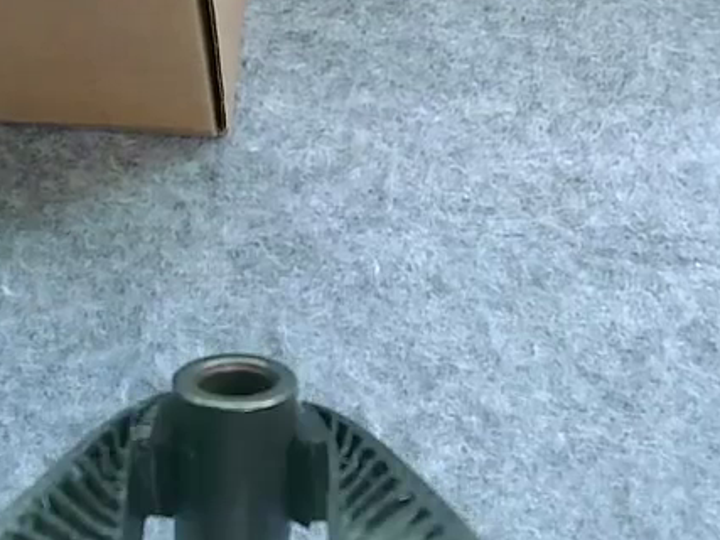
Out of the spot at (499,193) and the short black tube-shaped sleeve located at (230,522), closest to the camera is the short black tube-shaped sleeve located at (230,522).
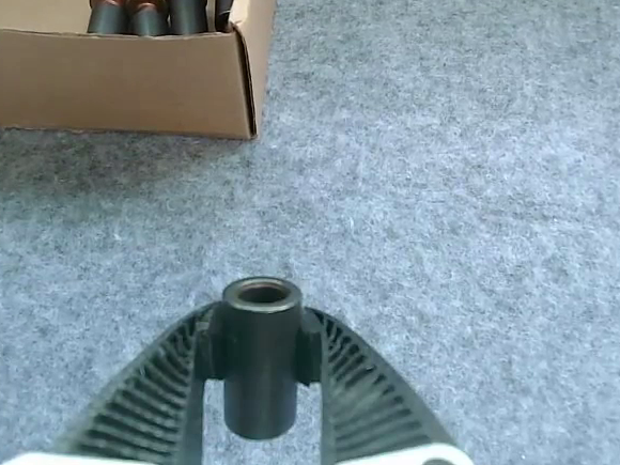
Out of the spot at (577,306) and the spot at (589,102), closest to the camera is the spot at (577,306).
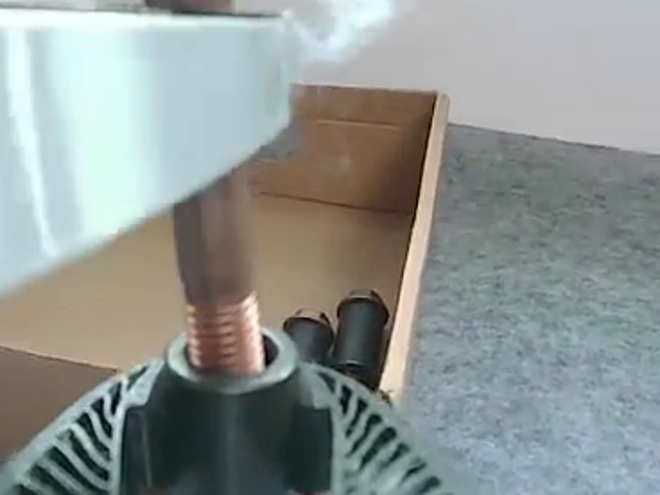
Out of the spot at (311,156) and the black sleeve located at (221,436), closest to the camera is the black sleeve located at (221,436).
